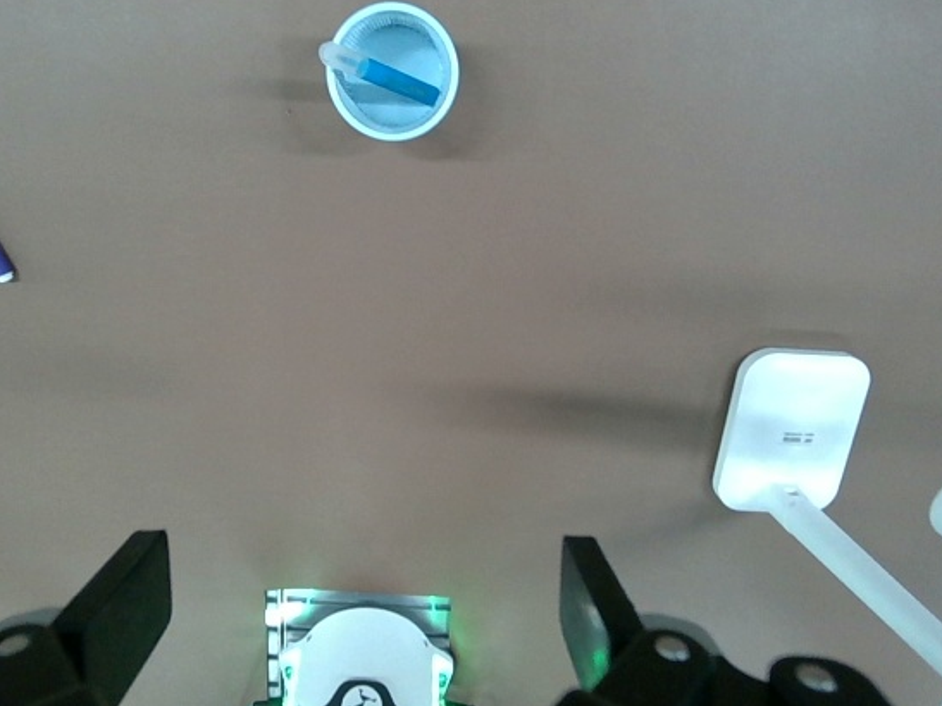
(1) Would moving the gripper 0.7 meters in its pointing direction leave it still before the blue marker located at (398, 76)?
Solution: no
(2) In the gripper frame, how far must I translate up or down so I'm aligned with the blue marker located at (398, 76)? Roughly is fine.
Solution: up: 0.19 meters
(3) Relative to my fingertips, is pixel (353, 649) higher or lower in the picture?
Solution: lower
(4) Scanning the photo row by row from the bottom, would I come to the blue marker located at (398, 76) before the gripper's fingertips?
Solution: no
